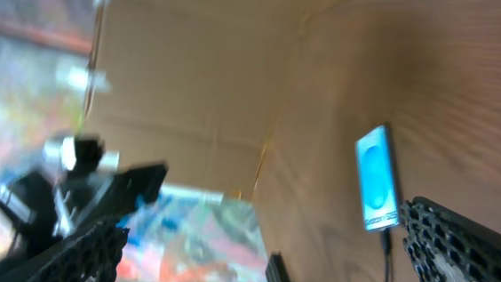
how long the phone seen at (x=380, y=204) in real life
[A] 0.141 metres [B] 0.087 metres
[A] 0.141 metres
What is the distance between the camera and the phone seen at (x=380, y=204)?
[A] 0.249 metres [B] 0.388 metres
[B] 0.388 metres
